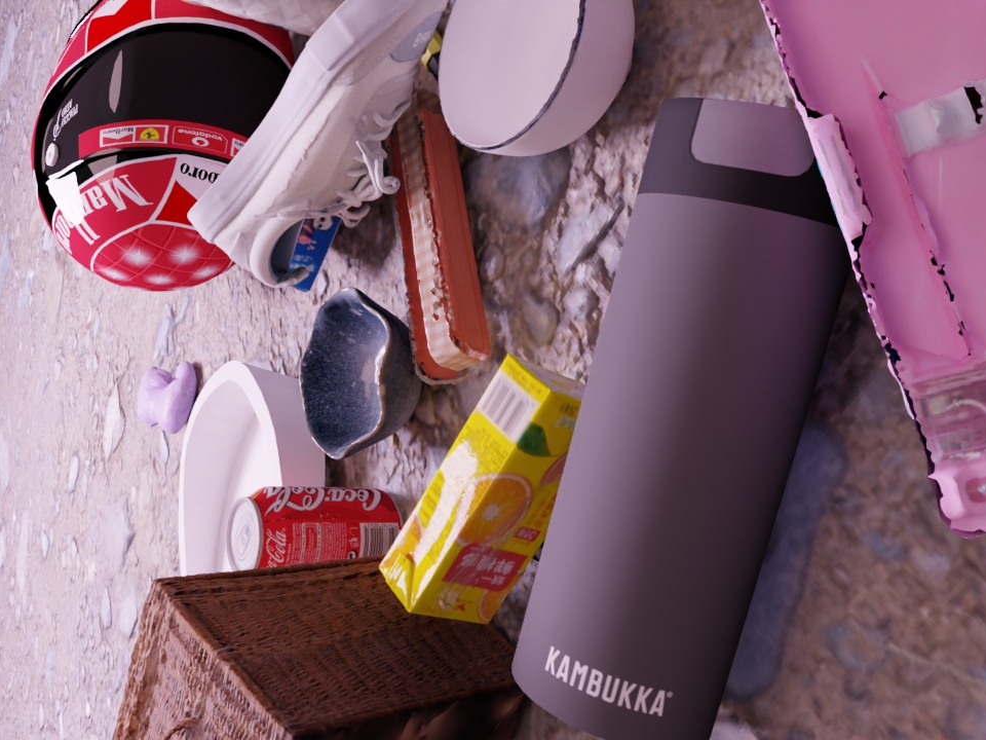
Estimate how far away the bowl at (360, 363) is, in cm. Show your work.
Opposite edges: (352, 287), (352, 454)
Real size ≈ 10.9 cm
Size in the image = 454 - 287 = 167 px
Focal length ≈ 940 px
Distance = focal length · real size / size in the image = 940 · 10.9 / 167 = 61.4 cm
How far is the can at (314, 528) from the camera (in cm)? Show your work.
Opposite edges: (226, 533), (401, 518)
Real size ≈ 11.3 cm
Size in the image = √((401 - 226)² + (533 - 518)²) = 176 px
Distance = focal length · real size / size in the image = 940 · 11.3 / 176 = 60.4 cm
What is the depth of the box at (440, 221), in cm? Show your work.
Opposite edges: (416, 98), (459, 380)
Real size ≈ 17.6 cm
Size in the image = √((459 - 416)² + (380 - 98)²) = 285 px
Distance = focal length · real size / size in the image = 940 · 17.6 / 285 = 58.0 cm
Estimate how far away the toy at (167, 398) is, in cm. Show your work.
Opposite edges: (178, 365), (178, 432)
Real size ≈ 7.0 cm
Size in the image = 432 - 365 = 67 px
Distance = focal length · real size / size in the image = 940 · 7.0 / 67 = 98.2 cm
